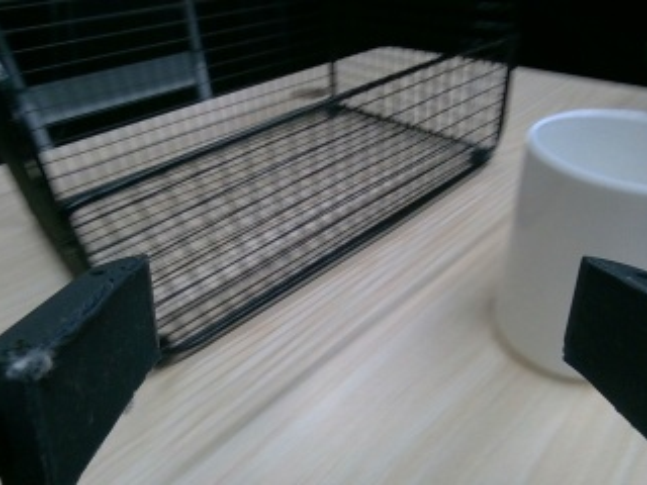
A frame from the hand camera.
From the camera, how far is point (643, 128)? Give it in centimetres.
19 centimetres
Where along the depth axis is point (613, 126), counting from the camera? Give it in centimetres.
19 centimetres
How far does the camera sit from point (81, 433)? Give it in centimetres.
6 centimetres
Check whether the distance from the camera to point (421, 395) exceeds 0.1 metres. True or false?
true
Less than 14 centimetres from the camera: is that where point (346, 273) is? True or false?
false
